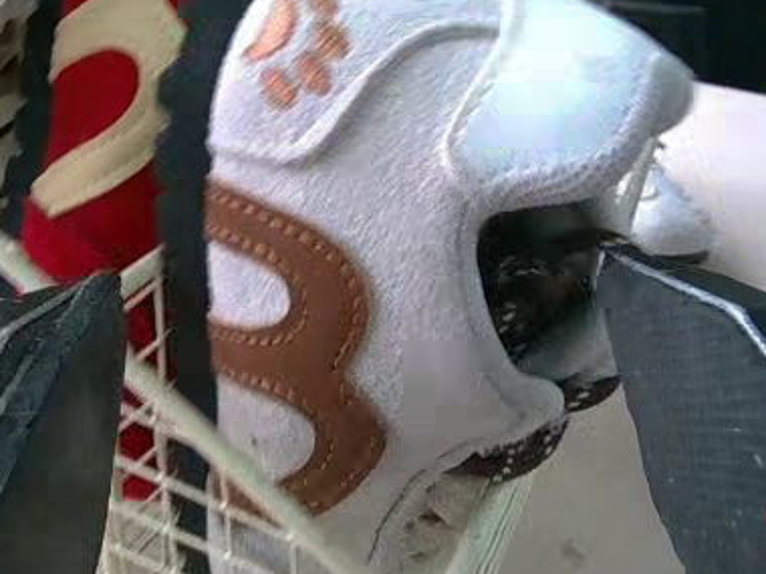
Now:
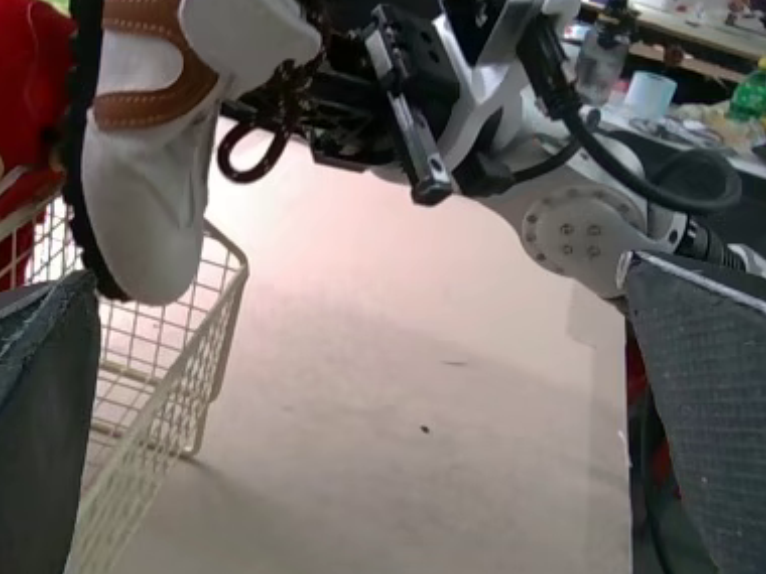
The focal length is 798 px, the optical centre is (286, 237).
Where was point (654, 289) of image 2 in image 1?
on the gripper
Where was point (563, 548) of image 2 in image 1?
out of view
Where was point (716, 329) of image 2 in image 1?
on the gripper
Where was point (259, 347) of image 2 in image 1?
hidden
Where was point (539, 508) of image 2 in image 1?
out of view
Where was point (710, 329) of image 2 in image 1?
on the gripper
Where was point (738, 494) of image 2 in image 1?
on the gripper
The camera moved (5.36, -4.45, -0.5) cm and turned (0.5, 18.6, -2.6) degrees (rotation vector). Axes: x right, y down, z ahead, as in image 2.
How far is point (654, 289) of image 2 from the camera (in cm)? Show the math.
Same point in image 1: it moves with the camera, so can't triangulate
Depth by eye ≈ 10.0 cm
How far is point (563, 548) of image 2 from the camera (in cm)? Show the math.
Same point in image 1: out of view, so can't triangulate
Depth by eye ≈ 38.0 cm
